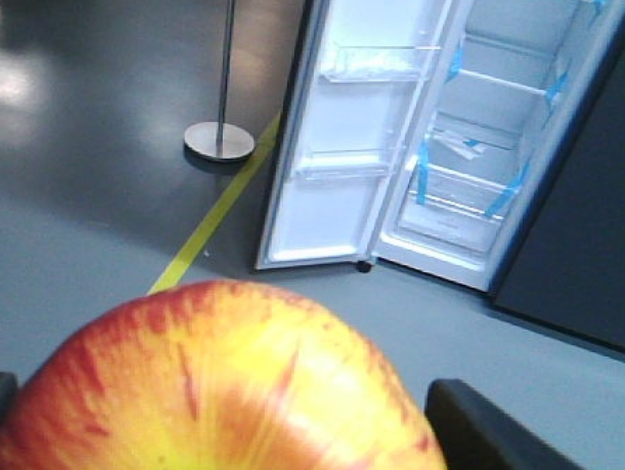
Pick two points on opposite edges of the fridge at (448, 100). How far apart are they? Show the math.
Physical size: about 74.2 cm
Edges: (291, 74), (576, 122)
Apparent size = sqrt((576 - 291)^2 + (122 - 74)^2) = 289 px
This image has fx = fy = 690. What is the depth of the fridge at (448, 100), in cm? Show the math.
Depth = focal length * physical size / apparent size = 690 * 74.2 / 289 = 177.2 cm
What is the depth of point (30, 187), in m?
2.301
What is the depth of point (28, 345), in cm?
174.5
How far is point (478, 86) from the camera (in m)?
2.230
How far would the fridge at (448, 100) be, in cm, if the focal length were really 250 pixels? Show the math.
Depth = focal length * physical size / apparent size = 250 * 74.2 / 289 = 64.2 cm
